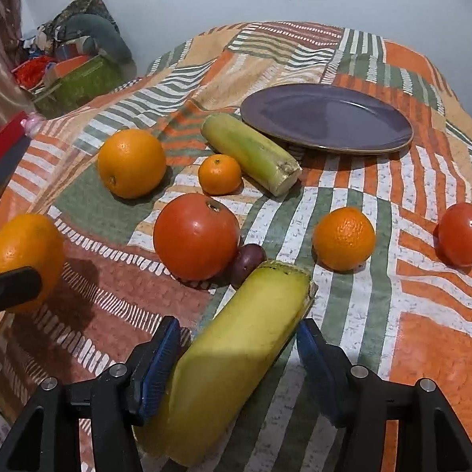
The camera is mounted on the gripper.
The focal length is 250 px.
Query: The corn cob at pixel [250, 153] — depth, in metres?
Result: 0.175
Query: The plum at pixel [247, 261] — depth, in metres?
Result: 0.136
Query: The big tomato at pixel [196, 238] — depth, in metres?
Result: 0.121
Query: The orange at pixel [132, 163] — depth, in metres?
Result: 0.177
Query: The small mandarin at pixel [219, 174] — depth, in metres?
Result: 0.175
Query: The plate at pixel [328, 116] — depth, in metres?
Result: 0.224
